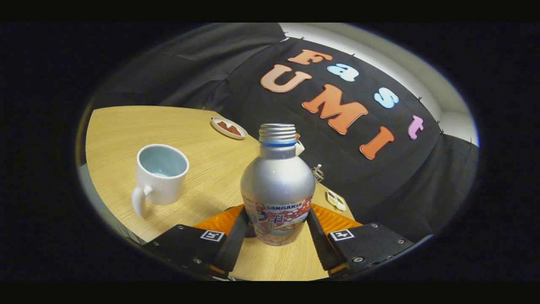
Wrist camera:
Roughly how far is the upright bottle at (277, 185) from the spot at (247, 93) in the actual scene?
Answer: roughly 1072 millimeters
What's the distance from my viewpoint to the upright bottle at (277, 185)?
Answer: roughly 97 millimeters
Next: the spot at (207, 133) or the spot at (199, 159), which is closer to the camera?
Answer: the spot at (199, 159)
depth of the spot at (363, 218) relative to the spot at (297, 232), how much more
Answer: roughly 666 millimeters
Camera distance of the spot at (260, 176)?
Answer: roughly 102 millimeters
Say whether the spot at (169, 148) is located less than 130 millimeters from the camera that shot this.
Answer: no
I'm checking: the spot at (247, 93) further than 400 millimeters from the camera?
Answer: yes
